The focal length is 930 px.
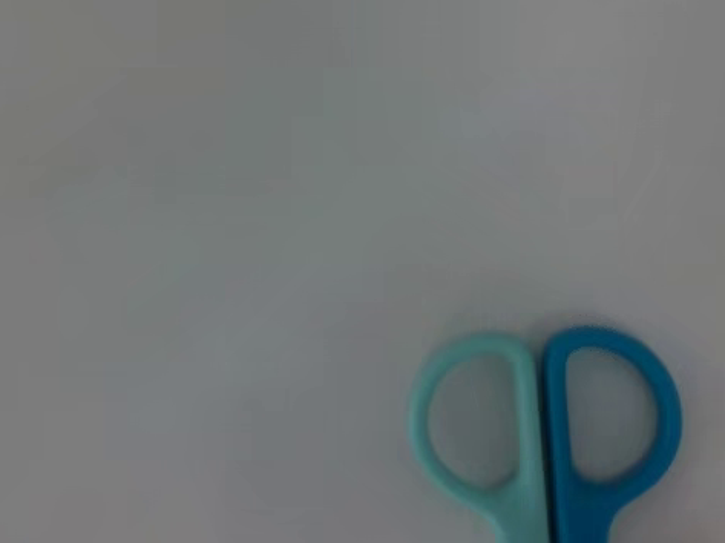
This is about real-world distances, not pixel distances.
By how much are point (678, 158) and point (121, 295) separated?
0.117 m

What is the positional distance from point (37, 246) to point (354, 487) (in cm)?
8.3

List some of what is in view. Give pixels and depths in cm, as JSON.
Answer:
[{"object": "desk", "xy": [141, 178], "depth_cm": 19.4}]

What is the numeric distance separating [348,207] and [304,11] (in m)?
0.043

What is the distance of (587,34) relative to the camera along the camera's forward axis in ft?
0.628

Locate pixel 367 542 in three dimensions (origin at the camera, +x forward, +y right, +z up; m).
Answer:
(0.187, 0.001, -0.054)

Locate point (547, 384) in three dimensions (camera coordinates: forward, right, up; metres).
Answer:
(0.183, 0.036, -0.022)

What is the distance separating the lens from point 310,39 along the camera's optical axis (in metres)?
0.194

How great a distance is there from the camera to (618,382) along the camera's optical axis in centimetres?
18.6

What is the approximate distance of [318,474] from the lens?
0.617 feet

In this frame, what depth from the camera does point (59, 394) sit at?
0.192 metres

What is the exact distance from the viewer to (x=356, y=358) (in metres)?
0.189

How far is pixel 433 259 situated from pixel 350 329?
22 mm

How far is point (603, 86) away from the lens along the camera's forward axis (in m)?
0.191

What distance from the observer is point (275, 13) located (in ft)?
0.641
